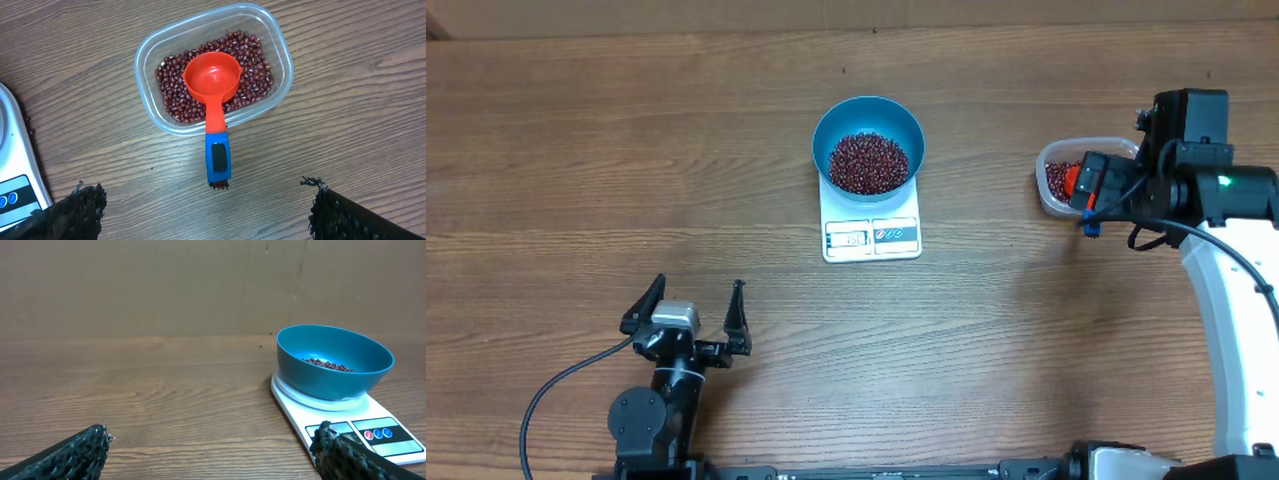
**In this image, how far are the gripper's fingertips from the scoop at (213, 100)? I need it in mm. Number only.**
142

